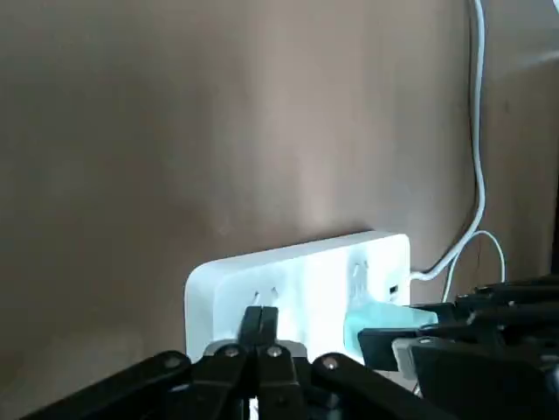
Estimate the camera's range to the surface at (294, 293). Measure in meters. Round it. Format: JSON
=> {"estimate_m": 0.18}
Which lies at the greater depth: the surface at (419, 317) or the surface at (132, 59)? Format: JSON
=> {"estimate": "surface at (419, 317)"}
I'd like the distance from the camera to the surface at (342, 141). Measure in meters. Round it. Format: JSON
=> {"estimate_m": 0.24}
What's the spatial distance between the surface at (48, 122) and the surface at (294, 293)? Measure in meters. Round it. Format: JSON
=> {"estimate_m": 0.13}
